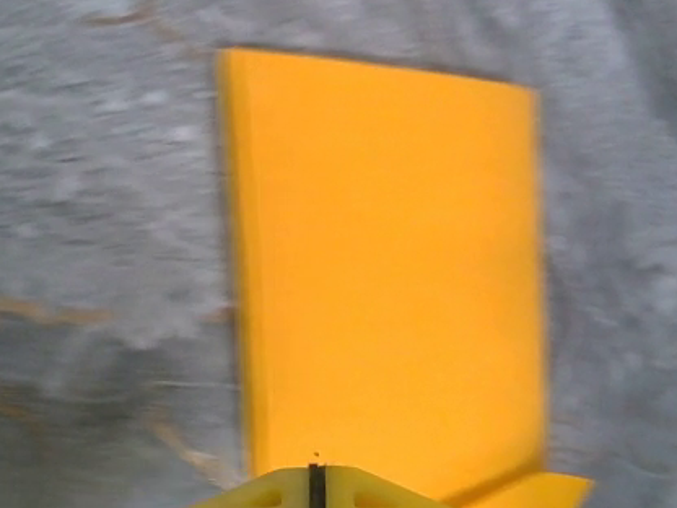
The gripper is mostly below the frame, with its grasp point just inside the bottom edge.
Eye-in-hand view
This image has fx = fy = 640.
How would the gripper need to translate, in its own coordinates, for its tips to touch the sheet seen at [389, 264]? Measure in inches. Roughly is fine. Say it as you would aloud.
one inch right, then zero inches up, then two inches forward

